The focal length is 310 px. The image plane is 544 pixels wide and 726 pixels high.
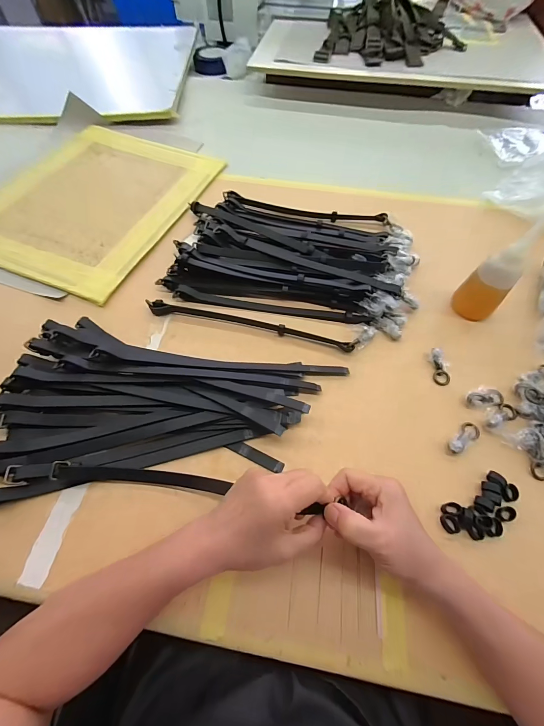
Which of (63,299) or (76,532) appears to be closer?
(76,532)

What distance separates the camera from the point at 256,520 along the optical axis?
0.860ft

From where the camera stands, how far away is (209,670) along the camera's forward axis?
371mm

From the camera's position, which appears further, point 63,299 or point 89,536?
point 63,299

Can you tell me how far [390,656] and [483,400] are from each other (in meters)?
0.32

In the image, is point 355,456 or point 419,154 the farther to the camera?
point 419,154

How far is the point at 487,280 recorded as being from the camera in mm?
477

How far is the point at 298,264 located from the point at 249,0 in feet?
4.30

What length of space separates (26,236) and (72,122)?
1.578 ft

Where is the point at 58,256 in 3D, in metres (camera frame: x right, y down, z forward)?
(-0.395, -0.198, 0.572)

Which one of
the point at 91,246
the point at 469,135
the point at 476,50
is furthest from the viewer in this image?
the point at 476,50

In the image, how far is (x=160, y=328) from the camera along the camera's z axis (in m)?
0.50

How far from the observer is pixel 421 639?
1.011 ft

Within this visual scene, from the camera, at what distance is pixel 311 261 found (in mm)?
547

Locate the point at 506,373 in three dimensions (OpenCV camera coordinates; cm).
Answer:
(35.9, 1.5, 47.3)

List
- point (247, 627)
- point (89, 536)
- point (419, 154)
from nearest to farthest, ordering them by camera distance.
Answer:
point (247, 627) < point (89, 536) < point (419, 154)

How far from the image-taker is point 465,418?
423mm

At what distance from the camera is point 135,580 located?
0.27 meters

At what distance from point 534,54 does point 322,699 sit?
5.463 feet

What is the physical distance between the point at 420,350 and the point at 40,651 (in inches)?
21.33

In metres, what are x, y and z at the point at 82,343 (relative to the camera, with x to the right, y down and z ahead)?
(-0.278, -0.029, 0.454)

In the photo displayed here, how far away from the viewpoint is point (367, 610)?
1.032 ft

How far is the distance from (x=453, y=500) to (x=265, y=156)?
100.0 cm
